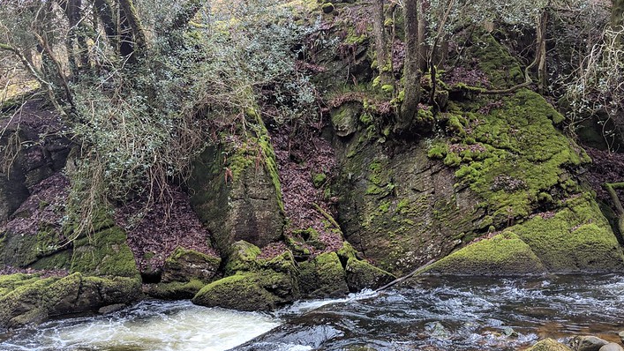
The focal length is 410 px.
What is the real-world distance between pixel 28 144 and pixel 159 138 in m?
4.97

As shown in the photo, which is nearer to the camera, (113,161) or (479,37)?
(113,161)

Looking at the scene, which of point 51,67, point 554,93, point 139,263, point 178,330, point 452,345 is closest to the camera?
point 452,345

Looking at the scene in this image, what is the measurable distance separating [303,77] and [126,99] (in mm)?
5683

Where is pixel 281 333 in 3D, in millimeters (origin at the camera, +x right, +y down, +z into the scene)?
(-503, 2589, 6758)

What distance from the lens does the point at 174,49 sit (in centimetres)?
1205

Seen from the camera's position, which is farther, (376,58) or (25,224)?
(376,58)

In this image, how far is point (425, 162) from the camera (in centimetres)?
1115

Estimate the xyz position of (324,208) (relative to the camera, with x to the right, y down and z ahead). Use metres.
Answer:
(0.35, 0.94, 11.72)

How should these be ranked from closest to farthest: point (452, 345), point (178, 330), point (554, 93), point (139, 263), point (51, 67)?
point (452, 345), point (178, 330), point (139, 263), point (51, 67), point (554, 93)

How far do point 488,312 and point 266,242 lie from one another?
5.00 metres

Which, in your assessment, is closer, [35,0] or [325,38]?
[35,0]

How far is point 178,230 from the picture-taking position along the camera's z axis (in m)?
10.4

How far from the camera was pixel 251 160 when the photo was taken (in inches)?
413

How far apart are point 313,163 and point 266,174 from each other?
2.70m

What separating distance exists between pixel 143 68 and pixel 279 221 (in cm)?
563

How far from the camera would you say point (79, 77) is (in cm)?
1132

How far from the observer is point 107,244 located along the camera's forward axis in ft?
30.9

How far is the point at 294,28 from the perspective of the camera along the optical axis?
47.4 feet

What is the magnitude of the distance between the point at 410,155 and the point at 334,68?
4957 mm

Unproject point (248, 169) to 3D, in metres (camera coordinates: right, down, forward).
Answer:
(-1.58, -0.14, 10.37)

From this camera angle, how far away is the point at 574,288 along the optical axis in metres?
7.97

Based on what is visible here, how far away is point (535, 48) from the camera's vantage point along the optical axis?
45.9 ft
